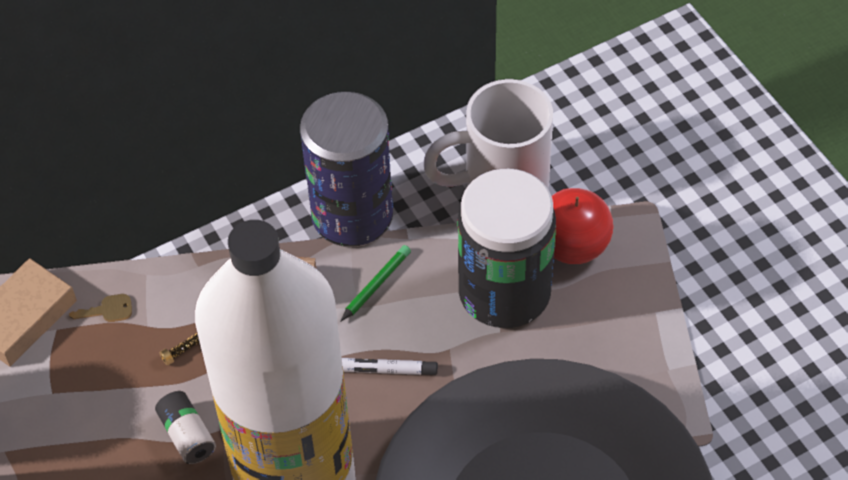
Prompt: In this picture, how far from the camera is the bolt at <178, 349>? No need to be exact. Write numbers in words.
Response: Four feet.

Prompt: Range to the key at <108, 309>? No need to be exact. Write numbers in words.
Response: Five feet.

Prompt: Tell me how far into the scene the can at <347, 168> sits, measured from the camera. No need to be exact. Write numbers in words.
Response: Four feet.

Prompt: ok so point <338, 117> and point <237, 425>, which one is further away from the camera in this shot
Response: Point <338, 117>.

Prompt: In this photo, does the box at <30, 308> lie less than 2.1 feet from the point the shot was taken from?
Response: No.

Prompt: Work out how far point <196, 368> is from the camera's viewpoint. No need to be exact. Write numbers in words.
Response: Four feet.

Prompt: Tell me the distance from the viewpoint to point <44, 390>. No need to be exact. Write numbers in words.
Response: Four feet.

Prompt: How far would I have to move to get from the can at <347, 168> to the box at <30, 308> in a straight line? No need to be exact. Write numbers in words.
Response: One foot.

